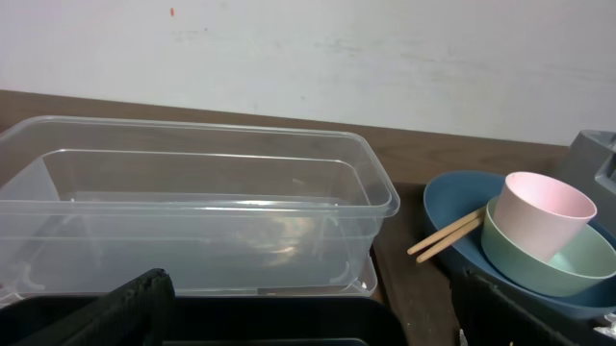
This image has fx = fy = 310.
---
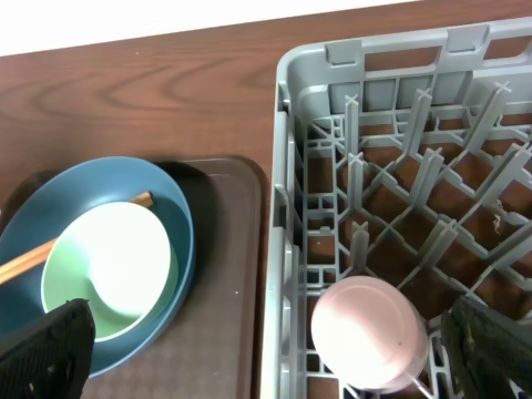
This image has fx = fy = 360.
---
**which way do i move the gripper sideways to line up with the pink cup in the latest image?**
right

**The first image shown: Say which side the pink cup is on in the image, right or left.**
right

